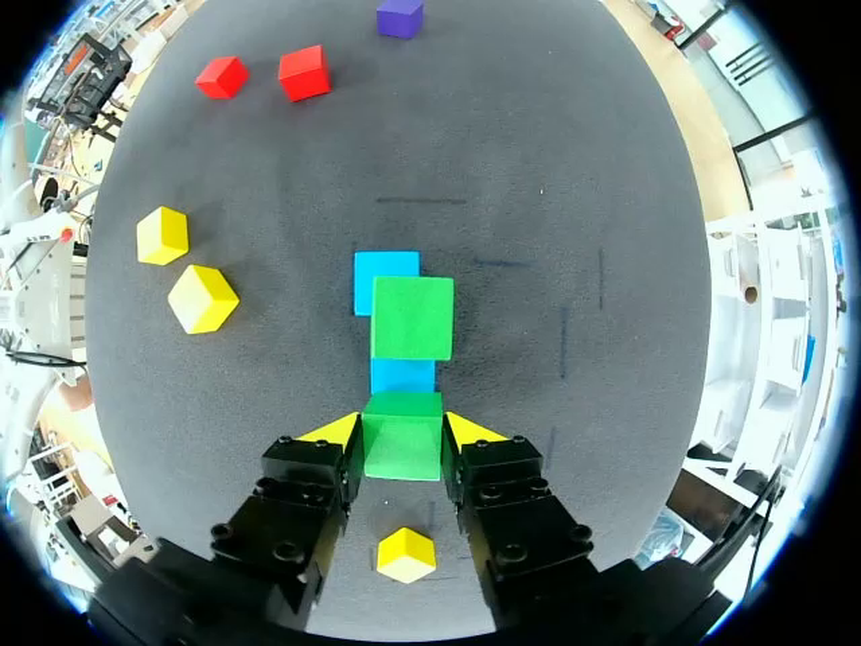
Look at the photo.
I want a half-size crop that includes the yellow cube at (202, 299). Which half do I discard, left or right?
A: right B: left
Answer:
A: right
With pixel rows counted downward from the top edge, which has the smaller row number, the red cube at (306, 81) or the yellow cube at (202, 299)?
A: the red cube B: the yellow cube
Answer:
A: the red cube
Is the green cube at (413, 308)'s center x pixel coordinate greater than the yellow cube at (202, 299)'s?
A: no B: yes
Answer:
B: yes
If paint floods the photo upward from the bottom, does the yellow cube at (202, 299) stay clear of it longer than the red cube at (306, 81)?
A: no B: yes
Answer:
A: no
